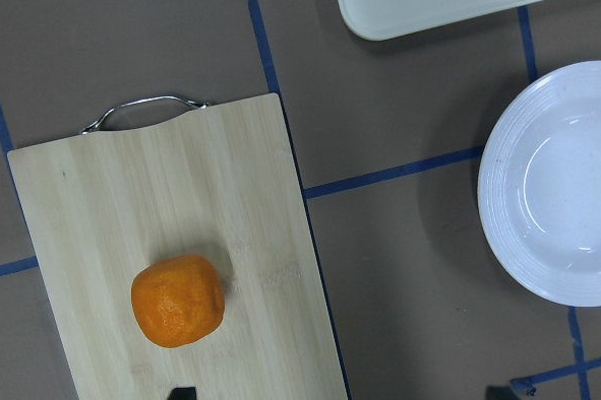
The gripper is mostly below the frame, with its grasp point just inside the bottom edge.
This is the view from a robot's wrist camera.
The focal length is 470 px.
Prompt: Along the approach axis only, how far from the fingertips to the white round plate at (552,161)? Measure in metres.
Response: about 0.298 m

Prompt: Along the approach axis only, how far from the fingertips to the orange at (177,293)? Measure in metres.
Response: about 0.203 m

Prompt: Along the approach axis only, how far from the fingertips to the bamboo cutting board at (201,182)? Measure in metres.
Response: about 0.272 m

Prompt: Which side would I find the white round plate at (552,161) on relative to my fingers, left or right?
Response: right

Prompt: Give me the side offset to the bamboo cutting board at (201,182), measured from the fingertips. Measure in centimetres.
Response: left 10.3 cm

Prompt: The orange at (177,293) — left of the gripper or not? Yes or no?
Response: yes

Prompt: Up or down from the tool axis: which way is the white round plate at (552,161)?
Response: up

